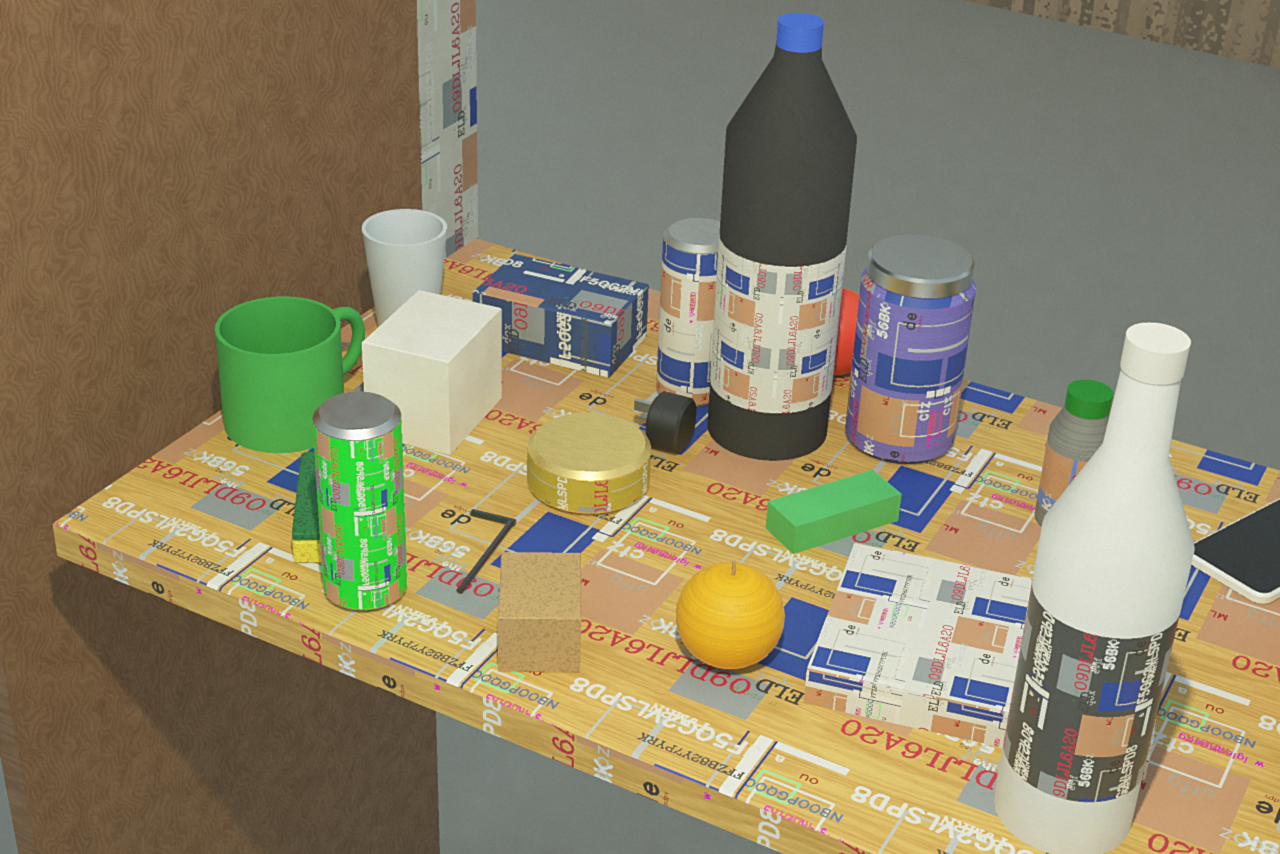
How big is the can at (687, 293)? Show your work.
Real size ~ 13.1 cm
Edges: (681, 394), (692, 218)
Size in pixels = sqrt((692 - 681)**2 + (394 - 218)**2) = 176 px
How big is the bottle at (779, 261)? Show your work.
Real size ~ 31.6 cm
Edges: (762, 459), (802, 13)
Size in pixels = sqrt((802 - 762)**2 + (459 - 13)**2) = 448 px
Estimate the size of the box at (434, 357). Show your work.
Real size ~ 11.2 cm
Edges: (415, 446), (448, 297)
Size in pixels = sqrt((448 - 415)**2 + (446 - 297)**2) = 153 px
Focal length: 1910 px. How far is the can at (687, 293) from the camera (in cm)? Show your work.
Depth = focal length * real size / size in pixels = 1910 * 13.1 / 176 = 142.2 cm
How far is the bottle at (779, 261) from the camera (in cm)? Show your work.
Depth = focal length * real size / size in pixels = 1910 * 31.6 / 448 = 134.7 cm
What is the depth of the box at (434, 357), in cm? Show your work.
Depth = focal length * real size / size in pixels = 1910 * 11.2 / 153 = 139.8 cm
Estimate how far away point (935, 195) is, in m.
3.631
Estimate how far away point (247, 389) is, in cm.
132.3
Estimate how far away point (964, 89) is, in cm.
410.0
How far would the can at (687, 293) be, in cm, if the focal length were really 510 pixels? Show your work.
Depth = focal length * real size / size in pixels = 510 * 13.1 / 176 = 38.0 cm
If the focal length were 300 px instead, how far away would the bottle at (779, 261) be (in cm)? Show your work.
Depth = focal length * real size / size in pixels = 300 * 31.6 / 448 = 21.2 cm
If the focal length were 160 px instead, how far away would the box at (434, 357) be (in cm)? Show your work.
Depth = focal length * real size / size in pixels = 160 * 11.2 / 153 = 11.7 cm
